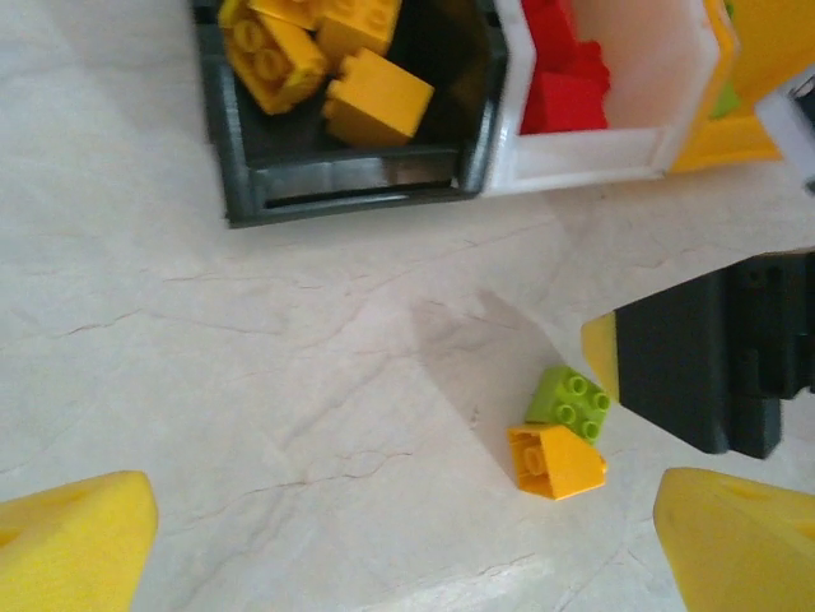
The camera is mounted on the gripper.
How do I get my jaws over to the yellow lego seen at (377, 102)? Need all three directions. -> 0.011 m to the left; 0.056 m up; 0.181 m forward
Before approaching the white container seen at (660, 47), how far must I move horizontally and vertically to be lined up? -> 0.136 m to the right; 0.081 m up
Give the lateral move that would center the gripper on the lime green lego seen at (569, 400). -> 0.083 m to the right
where's the black container seen at (284, 171) from the tool tip, lateral vertical and depth -> 0.047 m to the left; 0.033 m up; 0.139 m forward
